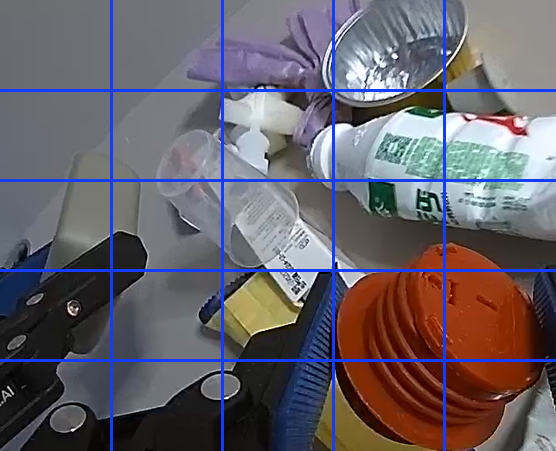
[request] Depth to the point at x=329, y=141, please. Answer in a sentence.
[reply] The estimated depth of the point at x=329, y=141 from the camera is 9.7 in.
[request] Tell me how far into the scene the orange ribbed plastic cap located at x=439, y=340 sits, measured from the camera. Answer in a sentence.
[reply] The orange ribbed plastic cap located at x=439, y=340 lies at roughly 3.6 in from the camera.
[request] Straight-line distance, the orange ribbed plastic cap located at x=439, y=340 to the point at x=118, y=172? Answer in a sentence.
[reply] distance from the orange ribbed plastic cap located at x=439, y=340 to the point at x=118, y=172 is roughly 6.4 in
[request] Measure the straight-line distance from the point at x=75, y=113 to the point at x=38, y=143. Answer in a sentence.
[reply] The distance separating the point at x=75, y=113 and the point at x=38, y=143 is roughly 1.9 in.
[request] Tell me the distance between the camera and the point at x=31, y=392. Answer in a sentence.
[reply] The z-distance from the camera to the point at x=31, y=392 is 5.2 in.
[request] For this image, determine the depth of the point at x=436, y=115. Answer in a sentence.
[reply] The point at x=436, y=115 has a depth from the camera of 8.3 in.
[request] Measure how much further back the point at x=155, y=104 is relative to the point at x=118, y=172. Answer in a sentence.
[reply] The camera's distance to the point at x=155, y=104 is greater than its distance to the point at x=118, y=172 by 9.5 in.
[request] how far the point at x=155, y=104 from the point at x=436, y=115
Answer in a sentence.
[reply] Going straight from the point at x=155, y=104 to the point at x=436, y=115 covers 12.2 in.
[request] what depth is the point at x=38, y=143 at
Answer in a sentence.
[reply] The camera is separated from the point at x=38, y=143 by 18.1 in.
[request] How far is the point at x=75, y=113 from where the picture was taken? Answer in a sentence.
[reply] The distance from the camera to the point at x=75, y=113 is 18.0 in.
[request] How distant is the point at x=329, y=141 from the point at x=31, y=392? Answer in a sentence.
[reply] A string stretched from the point at x=31, y=392 to the point at x=329, y=141 would measure 6.8 in.
